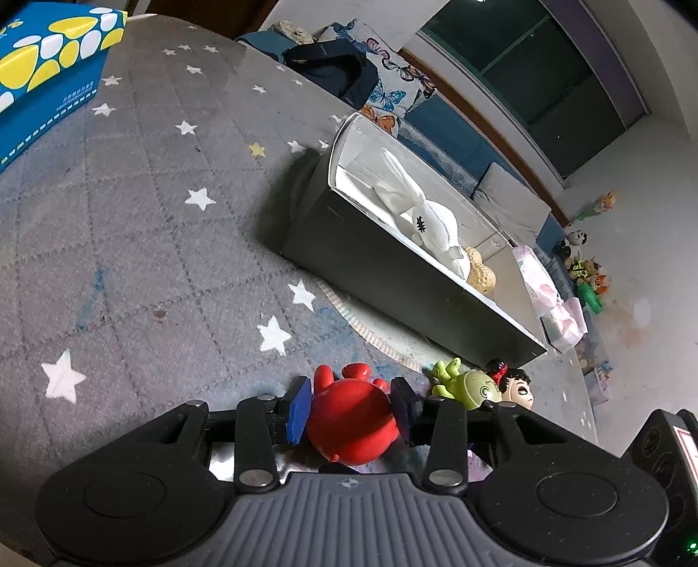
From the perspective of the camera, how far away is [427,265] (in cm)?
21.9

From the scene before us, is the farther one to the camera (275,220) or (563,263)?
(563,263)

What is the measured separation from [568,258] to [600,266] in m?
0.287

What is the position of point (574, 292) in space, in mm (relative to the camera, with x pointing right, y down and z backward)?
(1614, -100, -1944)

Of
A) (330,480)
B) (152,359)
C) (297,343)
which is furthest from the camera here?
(297,343)

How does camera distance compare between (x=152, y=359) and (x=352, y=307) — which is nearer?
(x=152, y=359)

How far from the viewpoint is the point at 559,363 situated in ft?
1.740

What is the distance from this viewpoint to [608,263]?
6.224 ft

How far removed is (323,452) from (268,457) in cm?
8.4

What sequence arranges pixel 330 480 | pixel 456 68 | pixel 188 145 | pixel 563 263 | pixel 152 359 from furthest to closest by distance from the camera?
pixel 563 263 → pixel 456 68 → pixel 188 145 → pixel 152 359 → pixel 330 480

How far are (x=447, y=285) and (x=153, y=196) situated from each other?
221mm

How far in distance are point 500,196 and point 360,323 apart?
6.462 ft

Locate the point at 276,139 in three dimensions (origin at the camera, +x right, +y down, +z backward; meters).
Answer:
(-0.081, -0.180, -0.311)

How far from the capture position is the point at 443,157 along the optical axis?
1.767 metres

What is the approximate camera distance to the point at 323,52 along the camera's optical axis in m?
0.873

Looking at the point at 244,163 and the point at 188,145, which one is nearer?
the point at 188,145

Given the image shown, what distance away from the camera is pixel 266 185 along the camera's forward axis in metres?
0.262

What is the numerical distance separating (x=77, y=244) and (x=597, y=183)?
330.4 cm

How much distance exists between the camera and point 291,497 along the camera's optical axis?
0.055m

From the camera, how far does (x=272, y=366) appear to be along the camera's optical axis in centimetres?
18.5

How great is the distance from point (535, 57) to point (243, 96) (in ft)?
9.071

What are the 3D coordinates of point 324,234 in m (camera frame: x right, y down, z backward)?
(-0.018, -0.047, -0.211)

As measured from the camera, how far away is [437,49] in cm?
170.7
